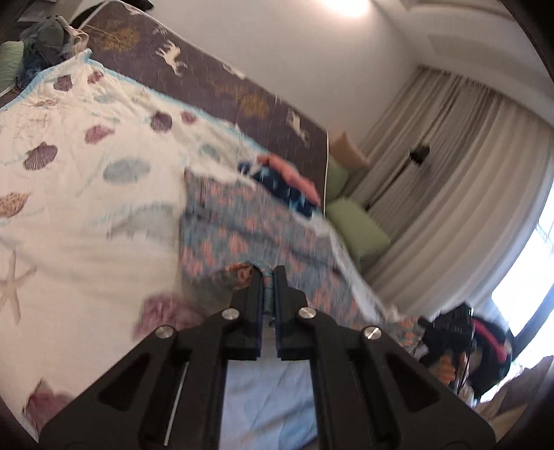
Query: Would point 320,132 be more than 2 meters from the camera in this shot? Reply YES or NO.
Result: NO
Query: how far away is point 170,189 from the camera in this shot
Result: approximately 0.38 meters
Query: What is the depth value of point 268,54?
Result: approximately 1.15 meters
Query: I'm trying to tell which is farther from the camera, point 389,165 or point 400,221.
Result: point 389,165
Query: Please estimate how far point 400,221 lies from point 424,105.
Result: approximately 1.10 meters
